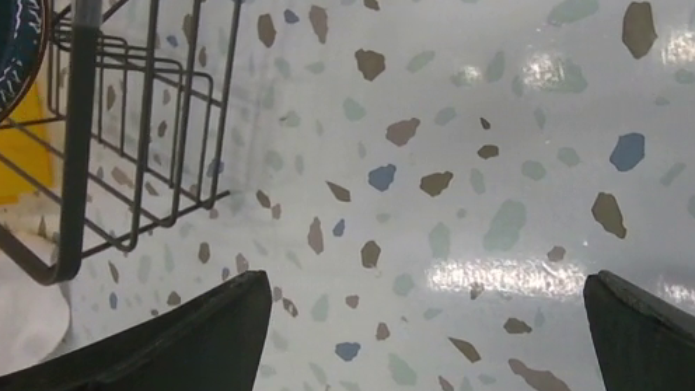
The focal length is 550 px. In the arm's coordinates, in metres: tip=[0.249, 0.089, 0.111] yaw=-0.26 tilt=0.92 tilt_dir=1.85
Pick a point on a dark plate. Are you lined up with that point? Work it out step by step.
Dark plate: at (9, 3)
Going straight down, the gripper lands at: (560, 234)
Error right in the picture ≈ -0.182 m
Error up in the picture ≈ 0.094 m
Picture right, in the arm's axes = (cos(yaw), sin(yaw)) = (cos(-0.26), sin(-0.26)) = (0.966, -0.257)
Picture up, in the arm's axes = (-sin(yaw), cos(yaw)) = (0.257, 0.966)
Move = error right · picture right + error up · picture up = -0.182 · (0.966, -0.257) + 0.094 · (0.257, 0.966) = (-0.152, 0.138) m
Target = tip + move = (0.249, 0.089) + (-0.152, 0.138) = (0.097, 0.227) m
Distance to move = √((-0.152)² + 0.138²) = 0.205 m
Lined up (within 0.02 m)? 0.205 ≥ 0.02, so no
